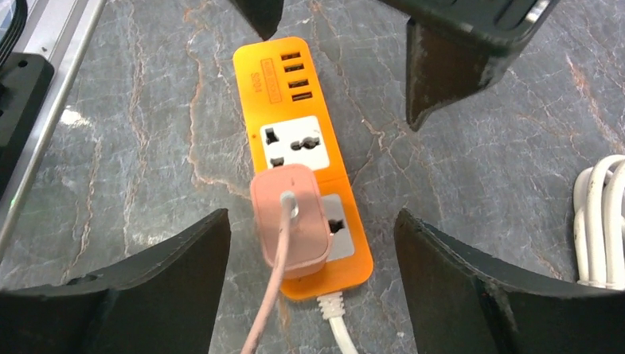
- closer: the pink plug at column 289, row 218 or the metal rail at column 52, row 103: pink plug
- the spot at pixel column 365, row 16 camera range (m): 0.273
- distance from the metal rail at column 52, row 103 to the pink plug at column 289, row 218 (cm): 21.1
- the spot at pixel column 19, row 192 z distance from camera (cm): 21.3
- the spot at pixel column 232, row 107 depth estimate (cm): 23.9
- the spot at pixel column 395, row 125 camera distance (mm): 237
